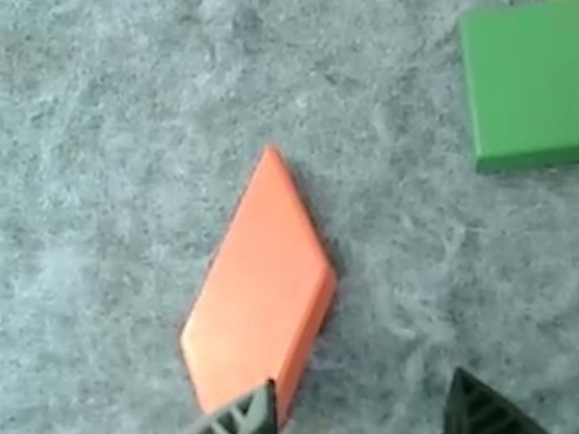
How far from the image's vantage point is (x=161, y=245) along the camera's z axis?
0.531 ft

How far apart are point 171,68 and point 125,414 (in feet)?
0.250

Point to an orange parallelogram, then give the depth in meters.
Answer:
(262, 289), 0.144 meters

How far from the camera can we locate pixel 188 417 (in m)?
0.148

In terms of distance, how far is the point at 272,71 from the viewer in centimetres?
16.9

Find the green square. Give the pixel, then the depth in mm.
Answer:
(557, 80), 143 mm

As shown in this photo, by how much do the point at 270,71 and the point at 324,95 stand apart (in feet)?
0.045

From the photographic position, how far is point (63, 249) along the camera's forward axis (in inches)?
6.58

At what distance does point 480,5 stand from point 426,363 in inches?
3.02

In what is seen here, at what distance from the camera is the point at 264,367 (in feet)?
0.454

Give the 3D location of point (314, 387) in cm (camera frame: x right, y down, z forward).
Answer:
(0.5, 3.3, 14.4)

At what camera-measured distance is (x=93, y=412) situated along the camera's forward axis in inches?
6.01

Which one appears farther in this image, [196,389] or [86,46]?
[86,46]

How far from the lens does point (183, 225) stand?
16.2 cm

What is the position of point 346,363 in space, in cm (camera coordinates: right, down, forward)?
(1.1, 2.8, 14.4)

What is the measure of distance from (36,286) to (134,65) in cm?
5.4

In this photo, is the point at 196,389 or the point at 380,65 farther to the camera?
the point at 380,65

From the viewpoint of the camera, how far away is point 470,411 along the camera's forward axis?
113 mm
